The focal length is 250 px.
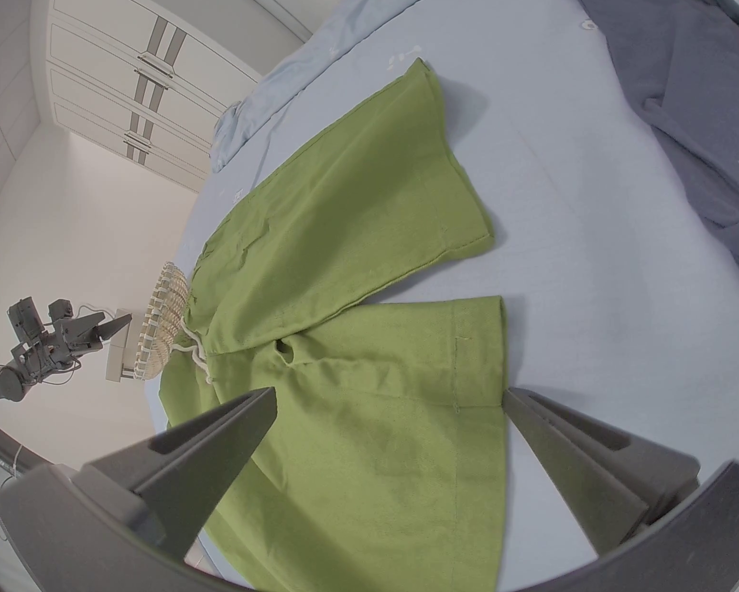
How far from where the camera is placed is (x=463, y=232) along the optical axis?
11.4 centimetres

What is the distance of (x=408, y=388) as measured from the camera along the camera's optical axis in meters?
0.114

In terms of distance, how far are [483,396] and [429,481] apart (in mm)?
47

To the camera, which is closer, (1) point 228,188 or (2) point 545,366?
(2) point 545,366

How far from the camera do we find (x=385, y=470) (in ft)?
0.363

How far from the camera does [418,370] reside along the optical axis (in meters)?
0.112

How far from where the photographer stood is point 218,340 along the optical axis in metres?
0.206

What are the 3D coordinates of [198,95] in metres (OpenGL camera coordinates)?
(-0.955, 1.046, -0.932)

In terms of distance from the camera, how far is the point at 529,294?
95 mm

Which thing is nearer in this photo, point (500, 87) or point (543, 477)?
point (543, 477)

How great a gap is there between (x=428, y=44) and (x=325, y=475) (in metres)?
0.407

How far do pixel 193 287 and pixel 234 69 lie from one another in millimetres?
1188

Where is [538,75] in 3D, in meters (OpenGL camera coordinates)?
(0.114, 0.147, -0.106)

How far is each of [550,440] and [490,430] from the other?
0.097 ft

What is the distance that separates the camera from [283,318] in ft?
0.584

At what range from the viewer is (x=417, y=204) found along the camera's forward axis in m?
0.139

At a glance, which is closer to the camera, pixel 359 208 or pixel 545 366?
pixel 545 366

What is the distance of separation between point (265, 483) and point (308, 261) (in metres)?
0.176

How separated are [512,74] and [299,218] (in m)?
0.187

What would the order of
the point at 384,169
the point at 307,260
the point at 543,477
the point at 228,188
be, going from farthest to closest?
the point at 228,188, the point at 307,260, the point at 384,169, the point at 543,477

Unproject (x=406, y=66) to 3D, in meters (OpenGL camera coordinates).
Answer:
(0.037, 0.252, -0.206)

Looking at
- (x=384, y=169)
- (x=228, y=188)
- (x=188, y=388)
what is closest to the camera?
(x=384, y=169)

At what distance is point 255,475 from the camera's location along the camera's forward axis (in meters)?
0.169
